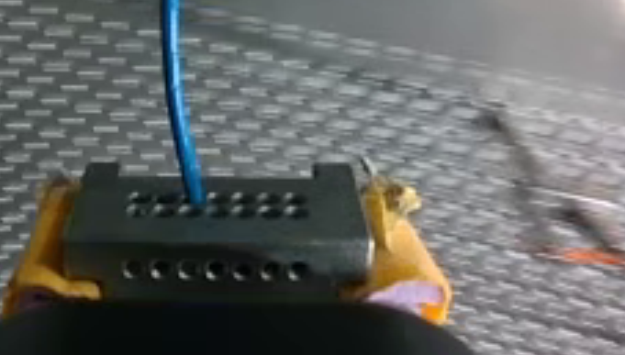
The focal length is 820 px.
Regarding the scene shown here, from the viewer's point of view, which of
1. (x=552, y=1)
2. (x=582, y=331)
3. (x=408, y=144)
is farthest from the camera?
(x=582, y=331)

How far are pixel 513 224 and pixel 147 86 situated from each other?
21.5 cm

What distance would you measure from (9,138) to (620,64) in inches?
13.05

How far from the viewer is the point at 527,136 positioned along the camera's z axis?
0.452m

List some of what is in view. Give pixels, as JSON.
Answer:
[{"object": "connector", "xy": [213, 216]}, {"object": "blue cable", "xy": [174, 4]}]

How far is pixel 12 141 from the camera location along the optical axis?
461 mm

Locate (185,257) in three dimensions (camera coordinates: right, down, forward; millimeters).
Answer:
(-17, 11, 112)

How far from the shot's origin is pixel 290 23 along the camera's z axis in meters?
0.433

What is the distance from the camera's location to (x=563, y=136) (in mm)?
452

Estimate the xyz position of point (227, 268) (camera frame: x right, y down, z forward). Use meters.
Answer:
(-0.012, 0.013, 0.114)

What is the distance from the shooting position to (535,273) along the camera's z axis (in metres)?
0.481

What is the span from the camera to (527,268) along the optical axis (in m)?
0.480

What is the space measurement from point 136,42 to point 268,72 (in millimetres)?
74

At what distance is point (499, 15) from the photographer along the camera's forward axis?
0.430 metres

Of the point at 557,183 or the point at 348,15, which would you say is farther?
the point at 557,183

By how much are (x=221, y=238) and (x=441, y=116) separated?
13.76 inches

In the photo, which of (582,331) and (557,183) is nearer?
(557,183)

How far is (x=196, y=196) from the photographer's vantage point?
118mm
